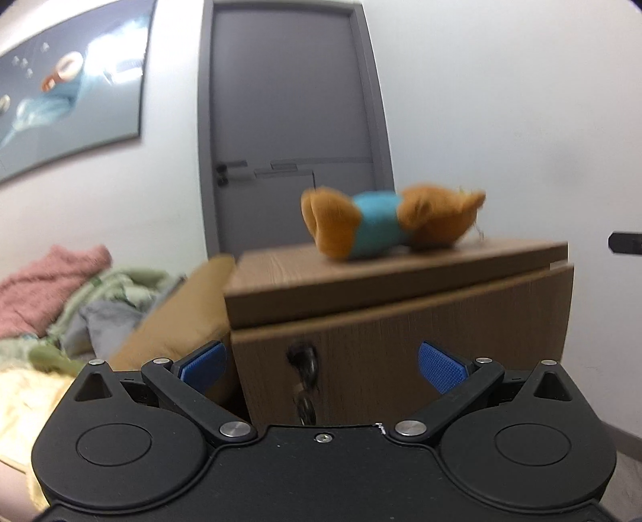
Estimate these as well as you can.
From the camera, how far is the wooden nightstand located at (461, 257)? around 10.4 in
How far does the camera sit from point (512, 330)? around 10.4 in
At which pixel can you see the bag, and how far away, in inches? I can't spot any bag.
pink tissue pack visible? no
